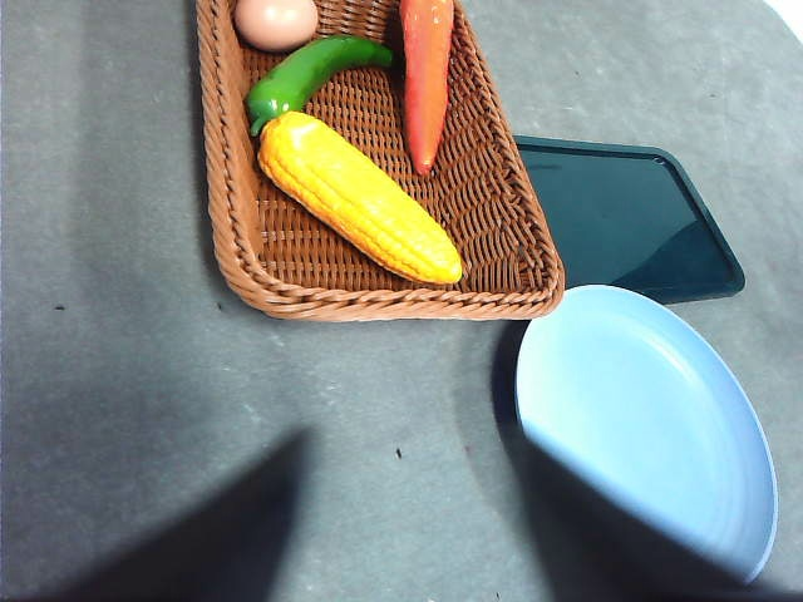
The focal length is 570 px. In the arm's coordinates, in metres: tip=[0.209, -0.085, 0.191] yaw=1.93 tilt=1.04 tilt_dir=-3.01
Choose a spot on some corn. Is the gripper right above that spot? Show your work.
Corn: pixel (358, 197)
Going straight down, the gripper lands at: (270, 587)
Gap right in the image ≈ 0.009 m
Gap up in the image ≈ 0.186 m
Image right, in the arm's axes = (cos(yaw), sin(yaw)) = (cos(1.93), sin(1.93)) = (-0.352, 0.936)
Image up, in the arm's axes = (-sin(yaw), cos(yaw)) = (-0.936, -0.352)
Move = gap right * image right + gap up * image up = 0.009 * (-0.352, 0.936) + 0.186 * (-0.936, -0.352) = (-0.177, -0.057) m
New position = tip + move = (0.209, -0.085) + (-0.177, -0.057) = (0.032, -0.142) m
Length of the move = sqrt((-0.177)^2 + (-0.057)^2) = 0.186 m
Lined up (within 0.02 m)? 0.186 >= 0.02, so no
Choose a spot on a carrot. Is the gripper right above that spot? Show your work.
Carrot: pixel (427, 77)
Going straight down, the gripper lands at: (270, 587)
Gap right in the image ≈ 0.051 m
Gap up in the image ≈ 0.317 m
Image right, in the arm's axes = (cos(yaw), sin(yaw)) = (cos(1.93), sin(1.93)) = (-0.352, 0.936)
Image up, in the arm's axes = (-sin(yaw), cos(yaw)) = (-0.936, -0.352)
Move = gap right * image right + gap up * image up = 0.051 * (-0.352, 0.936) + 0.317 * (-0.936, -0.352) = (-0.315, -0.064) m
New position = tip + move = (0.209, -0.085) + (-0.315, -0.064) = (-0.106, -0.149) m
Length of the move = sqrt((-0.315)^2 + (-0.064)^2) = 0.321 m
Lined up (within 0.02 m)? 0.321 >= 0.02, so no
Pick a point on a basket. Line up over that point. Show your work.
Basket: pixel (237, 237)
Going straight down, the gripper lands at: (270, 587)
Gap right in the image ≈ -0.048 m
Gap up in the image ≈ 0.129 m
Image right, in the arm's axes = (cos(yaw), sin(yaw)) = (cos(1.93), sin(1.93)) = (-0.352, 0.936)
Image up, in the arm's axes = (-sin(yaw), cos(yaw)) = (-0.936, -0.352)
Move = gap right * image right + gap up * image up = -0.048 * (-0.352, 0.936) + 0.129 * (-0.936, -0.352) = (-0.104, -0.090) m
New position = tip + move = (0.209, -0.085) + (-0.104, -0.090) = (0.105, -0.175) m
Length of the move = sqrt((-0.104)^2 + (-0.090)^2) = 0.138 m
Lined up to begin with (within 0.02 m)? 0.138 >= 0.02, so no
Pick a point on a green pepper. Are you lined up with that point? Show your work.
Green pepper: pixel (300, 74)
Going straight down, the gripper lands at: (270, 587)
Gap right in the image ≈ -0.034 m, after correcting for the viewing angle (in raw pixels, the point is right of the landing spot)
Gap up in the image ≈ 0.287 m
Image right, in the arm's axes = (cos(yaw), sin(yaw)) = (cos(1.93), sin(1.93)) = (-0.352, 0.936)
Image up, in the arm's axes = (-sin(yaw), cos(yaw)) = (-0.936, -0.352)
Move = gap right * image right + gap up * image up = -0.034 * (-0.352, 0.936) + 0.287 * (-0.936, -0.352) = (-0.257, -0.133) m
New position = tip + move = (0.209, -0.085) + (-0.257, -0.133) = (-0.048, -0.218) m
Length of the move = sqrt((-0.257)^2 + (-0.133)^2) = 0.289 m
Lined up (within 0.02 m)? 0.289 >= 0.02, so no
